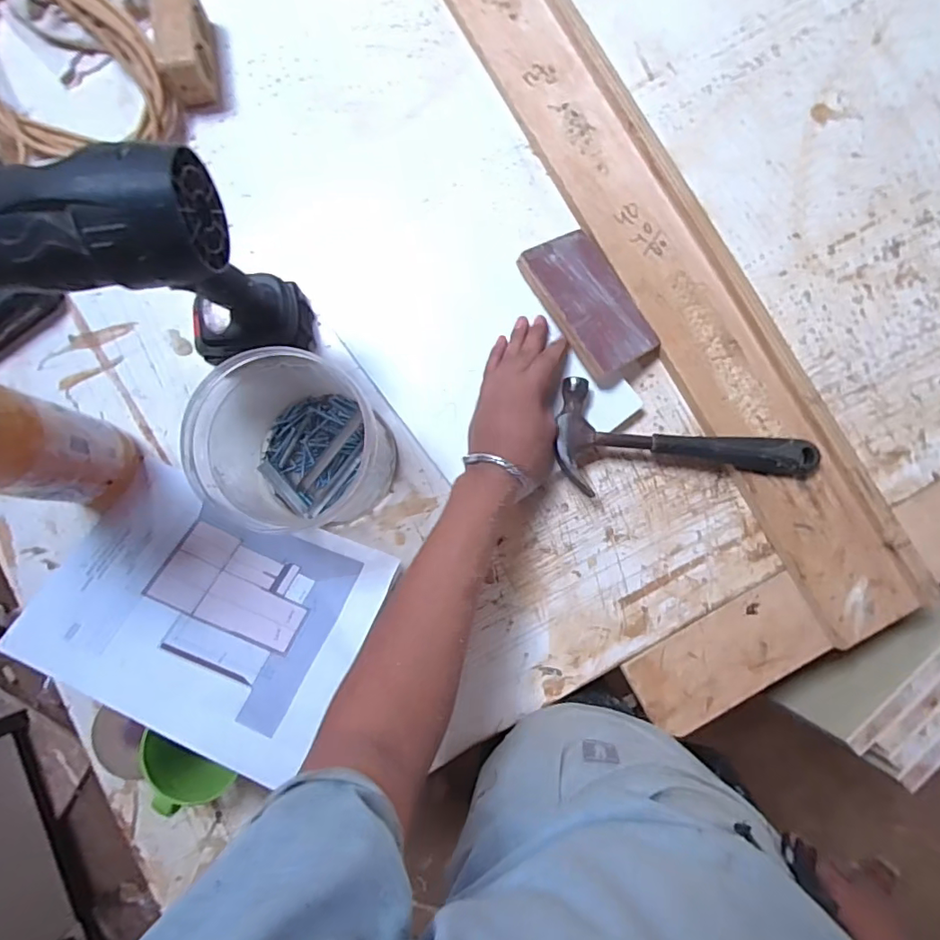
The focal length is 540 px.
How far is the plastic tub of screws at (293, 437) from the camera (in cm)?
47.8
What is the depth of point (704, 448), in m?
0.51
